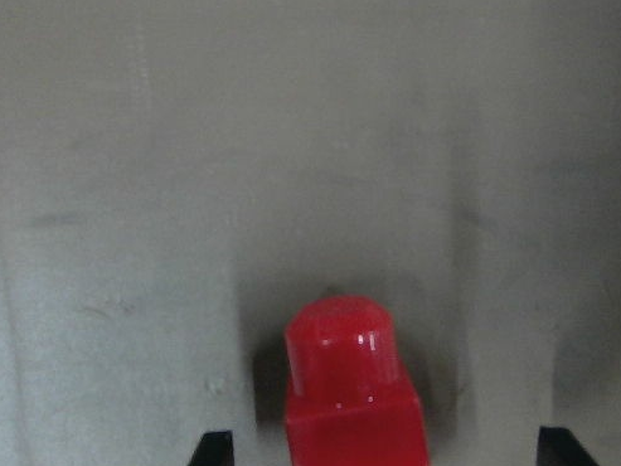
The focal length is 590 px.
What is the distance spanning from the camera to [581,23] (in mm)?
148

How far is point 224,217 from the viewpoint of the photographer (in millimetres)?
155

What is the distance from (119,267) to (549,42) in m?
0.127

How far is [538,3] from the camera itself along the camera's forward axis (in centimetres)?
14.8

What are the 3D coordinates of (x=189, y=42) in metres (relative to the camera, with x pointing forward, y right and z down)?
(0.149, -0.030, -0.048)

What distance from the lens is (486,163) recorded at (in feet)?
0.503

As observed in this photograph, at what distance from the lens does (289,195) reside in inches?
6.07

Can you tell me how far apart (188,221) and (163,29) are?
0.158ft

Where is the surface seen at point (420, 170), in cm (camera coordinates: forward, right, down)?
(15.3, 2.9, -1.6)

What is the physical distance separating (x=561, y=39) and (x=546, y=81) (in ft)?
0.036

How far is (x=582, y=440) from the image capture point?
165mm

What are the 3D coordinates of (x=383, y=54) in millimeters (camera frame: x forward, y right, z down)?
(149, 19, -45)

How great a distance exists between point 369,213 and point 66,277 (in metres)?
0.081

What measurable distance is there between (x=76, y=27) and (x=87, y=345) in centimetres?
8.2

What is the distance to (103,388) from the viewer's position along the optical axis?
161 mm

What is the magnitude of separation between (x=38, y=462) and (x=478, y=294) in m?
0.130

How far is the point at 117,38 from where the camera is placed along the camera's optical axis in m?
0.148

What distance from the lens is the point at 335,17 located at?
0.485 feet
